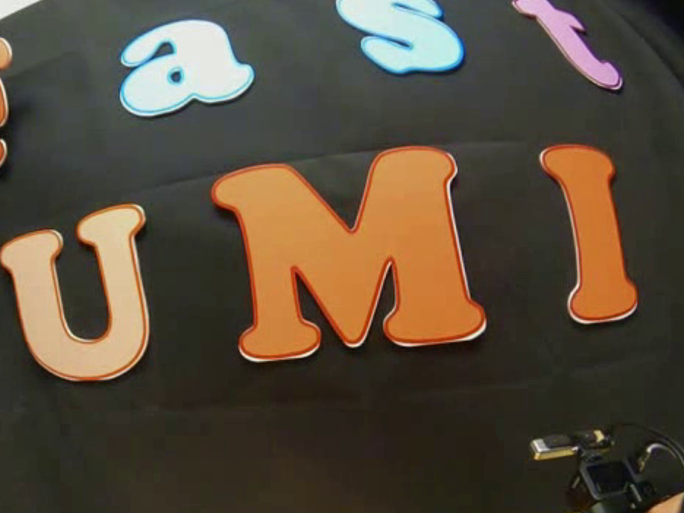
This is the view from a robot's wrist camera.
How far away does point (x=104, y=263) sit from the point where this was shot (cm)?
The depth is 72.0 cm.
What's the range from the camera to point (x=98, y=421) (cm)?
68.4 cm from the camera.
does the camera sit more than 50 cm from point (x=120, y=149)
yep
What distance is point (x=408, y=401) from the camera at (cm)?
Close to 72.0 cm.
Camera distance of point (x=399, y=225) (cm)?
It's roughly 74.3 cm from the lens.
